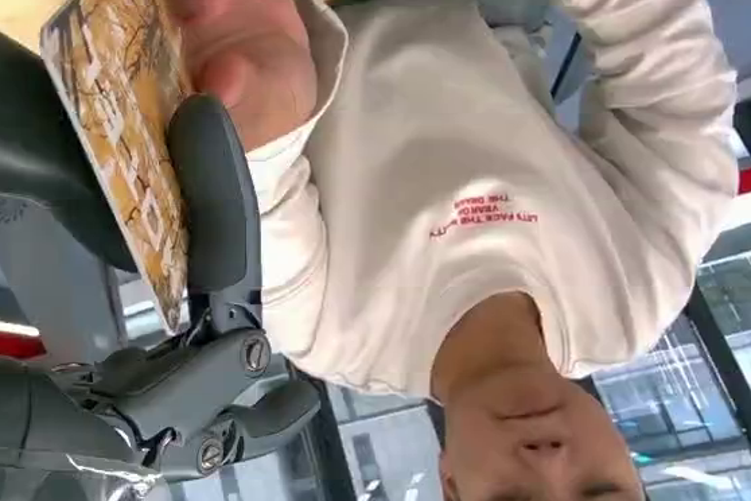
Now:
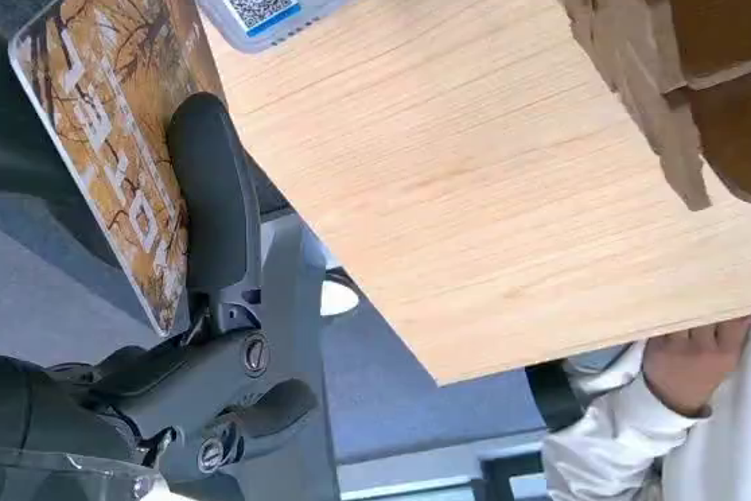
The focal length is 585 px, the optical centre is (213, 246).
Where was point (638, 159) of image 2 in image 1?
out of view
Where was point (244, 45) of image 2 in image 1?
out of view
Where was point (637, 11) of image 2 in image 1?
out of view
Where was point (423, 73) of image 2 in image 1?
out of view
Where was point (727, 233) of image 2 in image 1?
out of view
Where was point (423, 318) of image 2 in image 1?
[23, 15]
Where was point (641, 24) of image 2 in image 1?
out of view
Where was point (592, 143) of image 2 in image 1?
out of view
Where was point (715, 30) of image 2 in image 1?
out of view
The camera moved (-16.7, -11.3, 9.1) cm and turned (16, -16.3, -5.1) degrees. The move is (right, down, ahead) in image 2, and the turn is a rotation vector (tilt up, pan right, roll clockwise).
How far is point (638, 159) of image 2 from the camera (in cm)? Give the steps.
Same point in image 1: out of view, so can't triangulate
Depth by eye: about 32.0 cm
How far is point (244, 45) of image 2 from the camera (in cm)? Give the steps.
Same point in image 1: out of view, so can't triangulate
Depth by eye: about 22.5 cm
